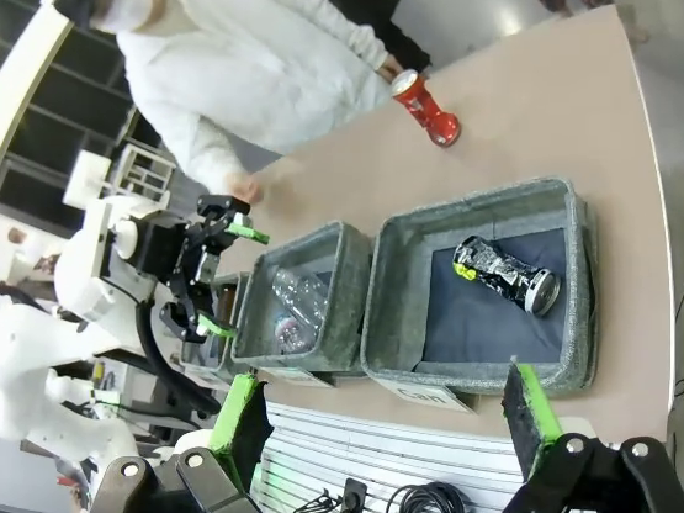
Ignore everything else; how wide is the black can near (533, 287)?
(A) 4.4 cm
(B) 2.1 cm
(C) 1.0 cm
A
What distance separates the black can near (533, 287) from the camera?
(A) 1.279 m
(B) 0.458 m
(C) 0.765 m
B
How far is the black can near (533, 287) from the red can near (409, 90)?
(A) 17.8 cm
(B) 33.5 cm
B
